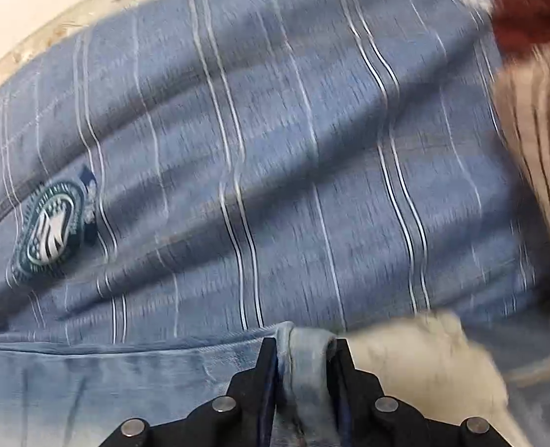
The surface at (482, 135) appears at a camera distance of 0.258 metres.
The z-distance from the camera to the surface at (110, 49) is 0.263 metres.
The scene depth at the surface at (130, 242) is 0.275 metres.
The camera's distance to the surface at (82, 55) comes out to 0.265 metres.
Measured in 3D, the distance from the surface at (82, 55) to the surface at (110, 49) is 0.044 metres.
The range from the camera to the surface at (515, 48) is 0.220 metres.
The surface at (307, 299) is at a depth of 0.250 metres.
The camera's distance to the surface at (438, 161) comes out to 0.261 metres.
